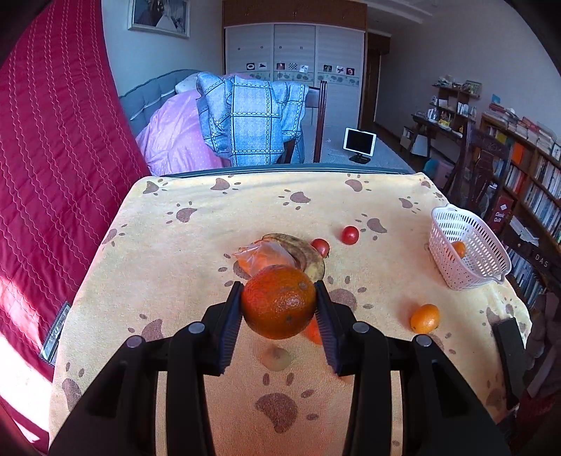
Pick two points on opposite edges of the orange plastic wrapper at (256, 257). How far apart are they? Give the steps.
Real size ≈ 6.2 cm
Edges: (238, 262), (286, 251)
Size in pixels = sqrt((286 - 238)^2 + (262 - 251)^2) = 49 px
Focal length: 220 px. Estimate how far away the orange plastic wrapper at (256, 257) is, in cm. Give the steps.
Depth = focal length * real size / size in pixels = 220 * 6.2 / 49 = 27.8 cm
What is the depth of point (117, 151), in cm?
73.2
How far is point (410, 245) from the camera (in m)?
0.34
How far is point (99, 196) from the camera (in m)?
0.63
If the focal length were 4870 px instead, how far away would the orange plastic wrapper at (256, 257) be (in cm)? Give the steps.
Depth = focal length * real size / size in pixels = 4870 * 6.2 / 49 = 616.2 cm
